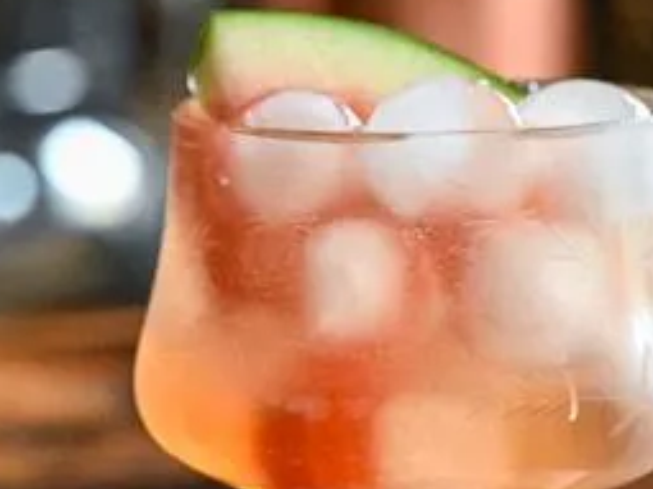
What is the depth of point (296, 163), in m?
0.991
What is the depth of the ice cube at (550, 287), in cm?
97.7
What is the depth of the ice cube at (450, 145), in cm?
97.7
